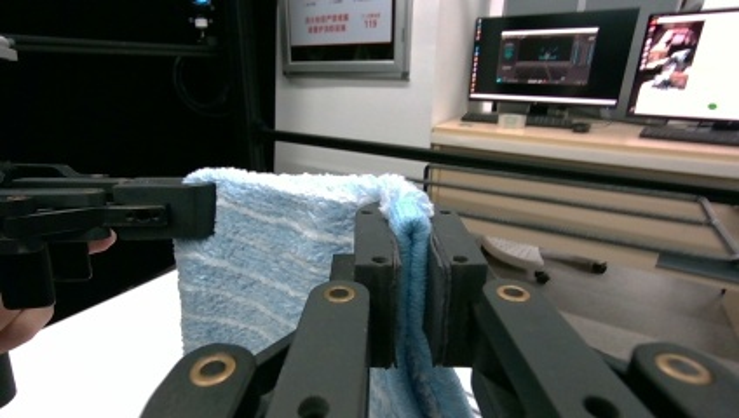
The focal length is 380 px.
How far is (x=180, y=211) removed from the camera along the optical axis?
16.4 cm

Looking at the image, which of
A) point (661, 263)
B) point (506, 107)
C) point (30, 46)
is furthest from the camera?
point (506, 107)

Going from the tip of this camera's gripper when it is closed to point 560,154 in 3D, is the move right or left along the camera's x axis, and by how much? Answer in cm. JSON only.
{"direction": "right", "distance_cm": 63.7}

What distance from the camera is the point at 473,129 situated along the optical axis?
145.6 cm

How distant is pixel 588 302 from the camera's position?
166.0cm

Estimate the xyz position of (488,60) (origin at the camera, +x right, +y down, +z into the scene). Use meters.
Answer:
(0.549, -0.680, 1.725)

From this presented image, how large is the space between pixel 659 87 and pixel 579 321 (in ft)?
3.101

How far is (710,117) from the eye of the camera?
1323 mm

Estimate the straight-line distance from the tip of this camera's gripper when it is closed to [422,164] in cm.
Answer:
147.6

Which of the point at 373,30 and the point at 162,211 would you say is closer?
the point at 162,211

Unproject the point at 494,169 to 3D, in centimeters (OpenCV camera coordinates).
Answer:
(36.9, -11.4, 111.6)

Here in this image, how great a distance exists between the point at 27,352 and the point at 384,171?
134.4 centimetres

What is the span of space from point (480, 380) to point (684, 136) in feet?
5.240

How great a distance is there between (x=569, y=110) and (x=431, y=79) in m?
0.719

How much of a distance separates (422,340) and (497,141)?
1.382 m

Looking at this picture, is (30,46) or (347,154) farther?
(347,154)

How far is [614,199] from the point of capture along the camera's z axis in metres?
1.273

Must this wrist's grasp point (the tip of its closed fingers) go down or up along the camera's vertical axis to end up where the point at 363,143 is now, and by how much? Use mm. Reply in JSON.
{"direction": "up", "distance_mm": 236}

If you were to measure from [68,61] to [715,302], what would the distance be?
264.6 centimetres

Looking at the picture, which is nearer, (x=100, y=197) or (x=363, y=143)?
(x=100, y=197)

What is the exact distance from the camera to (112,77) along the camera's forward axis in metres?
1.266

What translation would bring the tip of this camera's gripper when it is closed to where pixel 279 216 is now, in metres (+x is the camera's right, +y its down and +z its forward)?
(-0.045, -0.003, 0.040)

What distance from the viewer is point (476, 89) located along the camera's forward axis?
179.3 cm

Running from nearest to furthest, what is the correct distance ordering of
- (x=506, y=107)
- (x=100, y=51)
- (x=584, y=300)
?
(x=100, y=51) → (x=584, y=300) → (x=506, y=107)

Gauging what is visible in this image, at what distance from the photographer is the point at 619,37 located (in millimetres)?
1445

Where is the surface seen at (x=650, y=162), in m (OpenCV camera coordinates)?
(0.865, -0.140, 1.153)

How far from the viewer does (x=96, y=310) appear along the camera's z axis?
0.566 metres
